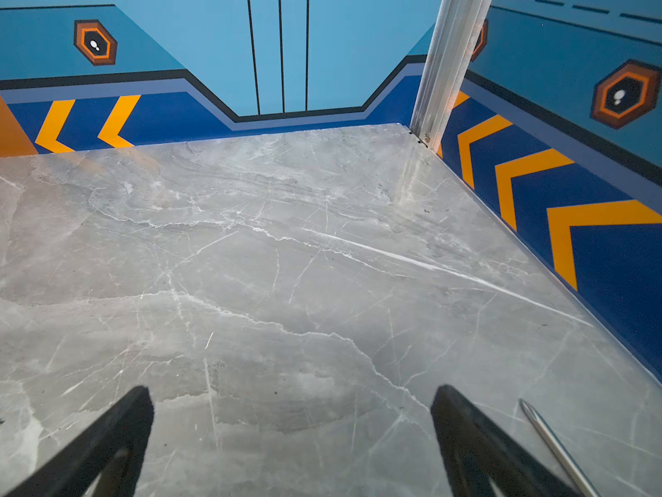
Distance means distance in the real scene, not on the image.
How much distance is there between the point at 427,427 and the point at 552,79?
0.330 metres

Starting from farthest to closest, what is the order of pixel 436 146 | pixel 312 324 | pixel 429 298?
pixel 436 146
pixel 429 298
pixel 312 324

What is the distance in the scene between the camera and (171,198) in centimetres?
28.7

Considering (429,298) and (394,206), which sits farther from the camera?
(394,206)

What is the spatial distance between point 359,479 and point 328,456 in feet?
0.058

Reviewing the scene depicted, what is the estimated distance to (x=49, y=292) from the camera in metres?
0.198

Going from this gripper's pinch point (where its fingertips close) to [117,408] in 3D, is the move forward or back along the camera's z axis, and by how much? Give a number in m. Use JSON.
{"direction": "back", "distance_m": 0.019}

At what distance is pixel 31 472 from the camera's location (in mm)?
132

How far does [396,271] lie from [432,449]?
4.66 inches

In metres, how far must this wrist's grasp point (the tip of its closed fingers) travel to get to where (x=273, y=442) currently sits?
0.084

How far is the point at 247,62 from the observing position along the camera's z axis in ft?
1.173

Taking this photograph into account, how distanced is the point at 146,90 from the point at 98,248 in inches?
9.05

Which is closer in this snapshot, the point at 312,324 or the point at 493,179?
the point at 312,324

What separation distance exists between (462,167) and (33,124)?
23.85 inches

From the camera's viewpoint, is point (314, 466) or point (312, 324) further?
point (312, 324)

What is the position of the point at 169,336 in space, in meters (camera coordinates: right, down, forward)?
(-0.116, 0.059, 0.188)

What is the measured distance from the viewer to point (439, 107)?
44.2cm

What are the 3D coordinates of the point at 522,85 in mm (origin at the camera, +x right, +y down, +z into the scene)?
(209, -169, 334)

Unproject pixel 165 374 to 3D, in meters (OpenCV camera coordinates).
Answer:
(-0.108, 0.077, 0.171)

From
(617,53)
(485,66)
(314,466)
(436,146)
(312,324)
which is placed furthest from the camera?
(436,146)

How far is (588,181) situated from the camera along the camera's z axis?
0.289 meters

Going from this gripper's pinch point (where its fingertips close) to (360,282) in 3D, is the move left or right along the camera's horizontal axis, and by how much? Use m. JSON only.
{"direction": "right", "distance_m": 0.036}

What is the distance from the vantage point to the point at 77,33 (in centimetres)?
28.4

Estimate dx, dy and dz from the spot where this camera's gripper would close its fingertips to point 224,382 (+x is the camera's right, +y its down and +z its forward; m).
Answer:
(-0.055, 0.032, 0.079)

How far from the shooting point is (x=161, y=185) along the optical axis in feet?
0.985

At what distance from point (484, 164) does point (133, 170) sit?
45.5 cm

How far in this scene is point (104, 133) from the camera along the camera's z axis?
1.173ft
